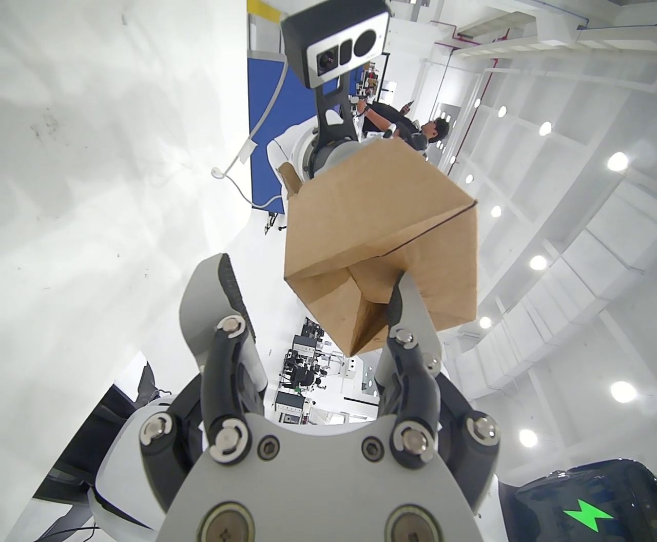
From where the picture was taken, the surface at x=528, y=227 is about 381 cm away.
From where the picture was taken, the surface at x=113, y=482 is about 33 cm away.
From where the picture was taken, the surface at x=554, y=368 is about 341 cm away.
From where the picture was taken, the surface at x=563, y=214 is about 341 cm away.
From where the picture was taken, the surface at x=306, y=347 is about 634 cm away.
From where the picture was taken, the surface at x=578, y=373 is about 307 cm away.
